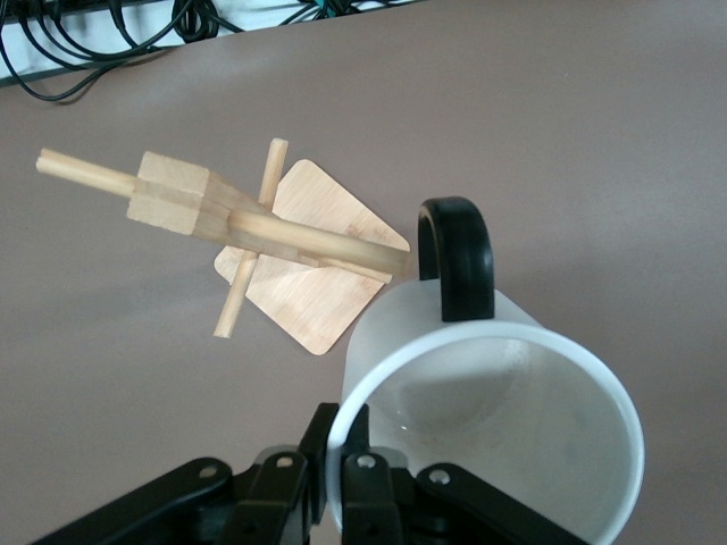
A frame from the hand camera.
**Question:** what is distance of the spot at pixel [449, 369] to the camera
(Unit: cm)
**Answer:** 20.1 cm from the camera.

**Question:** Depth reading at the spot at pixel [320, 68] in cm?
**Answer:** Depth: 49.7 cm.

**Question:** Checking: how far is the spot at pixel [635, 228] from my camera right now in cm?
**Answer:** Close to 48.5 cm.

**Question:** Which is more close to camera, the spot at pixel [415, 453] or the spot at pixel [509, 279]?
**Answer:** Looks like the spot at pixel [415, 453].

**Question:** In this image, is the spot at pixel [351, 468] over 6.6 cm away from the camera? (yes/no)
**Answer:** yes

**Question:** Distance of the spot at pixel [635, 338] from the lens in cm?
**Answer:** About 48.3 cm.

